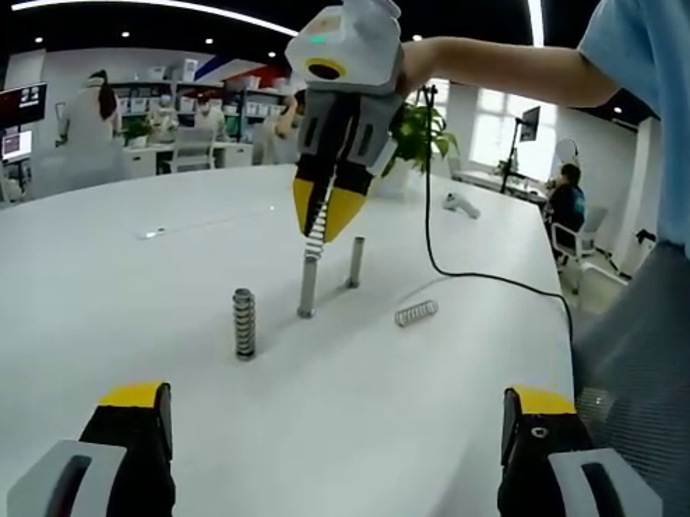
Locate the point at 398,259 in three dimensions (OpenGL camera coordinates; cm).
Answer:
(8.1, -0.1, -43.9)

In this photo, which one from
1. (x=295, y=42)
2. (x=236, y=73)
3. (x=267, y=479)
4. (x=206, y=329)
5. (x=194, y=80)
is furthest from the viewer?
(x=236, y=73)

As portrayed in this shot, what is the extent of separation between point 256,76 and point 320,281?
6.744 metres

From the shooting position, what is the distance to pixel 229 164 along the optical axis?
305.6cm

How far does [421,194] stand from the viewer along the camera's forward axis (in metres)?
1.052

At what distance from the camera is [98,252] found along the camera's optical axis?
32.0 cm

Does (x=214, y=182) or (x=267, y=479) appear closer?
(x=267, y=479)

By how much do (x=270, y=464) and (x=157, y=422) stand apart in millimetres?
94

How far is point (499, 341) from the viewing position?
268 millimetres

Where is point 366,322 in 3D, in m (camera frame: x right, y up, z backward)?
(0.021, -0.062, -0.281)

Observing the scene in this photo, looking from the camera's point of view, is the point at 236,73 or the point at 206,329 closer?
the point at 206,329

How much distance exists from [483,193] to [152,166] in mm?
2851

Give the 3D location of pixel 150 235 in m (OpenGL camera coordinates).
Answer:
(-0.312, 0.036, -0.398)

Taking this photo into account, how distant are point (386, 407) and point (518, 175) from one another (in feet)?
10.274

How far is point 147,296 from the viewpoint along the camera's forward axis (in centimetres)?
25.7

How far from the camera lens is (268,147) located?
1674mm

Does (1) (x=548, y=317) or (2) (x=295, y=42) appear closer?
(2) (x=295, y=42)

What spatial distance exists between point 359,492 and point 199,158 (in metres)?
3.337

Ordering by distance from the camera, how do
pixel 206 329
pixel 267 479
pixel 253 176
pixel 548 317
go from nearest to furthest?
pixel 267 479, pixel 206 329, pixel 548 317, pixel 253 176

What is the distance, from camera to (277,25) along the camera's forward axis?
353.3 cm

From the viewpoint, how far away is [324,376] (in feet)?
0.684

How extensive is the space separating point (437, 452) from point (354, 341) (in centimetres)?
12.3

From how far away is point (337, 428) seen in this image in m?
0.166
